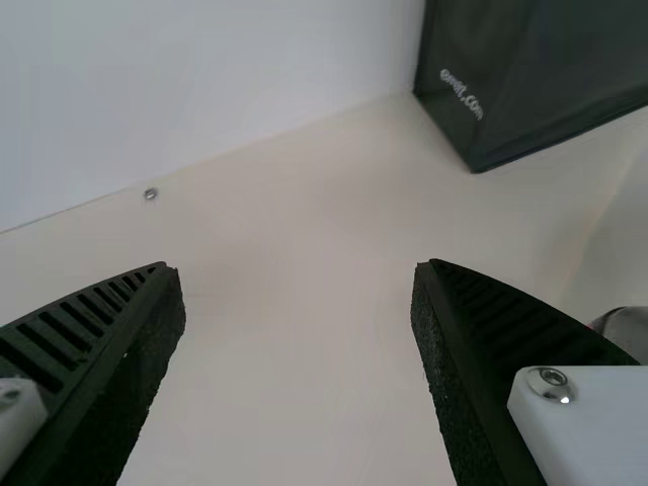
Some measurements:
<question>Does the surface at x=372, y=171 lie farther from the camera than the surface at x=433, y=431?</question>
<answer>yes</answer>
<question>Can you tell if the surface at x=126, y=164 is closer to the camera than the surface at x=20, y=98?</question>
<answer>no</answer>
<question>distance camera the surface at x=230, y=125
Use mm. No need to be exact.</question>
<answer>about 408 millimeters</answer>
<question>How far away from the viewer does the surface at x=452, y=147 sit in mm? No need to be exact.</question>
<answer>about 415 millimeters</answer>
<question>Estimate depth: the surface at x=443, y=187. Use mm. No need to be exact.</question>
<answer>about 394 millimeters</answer>
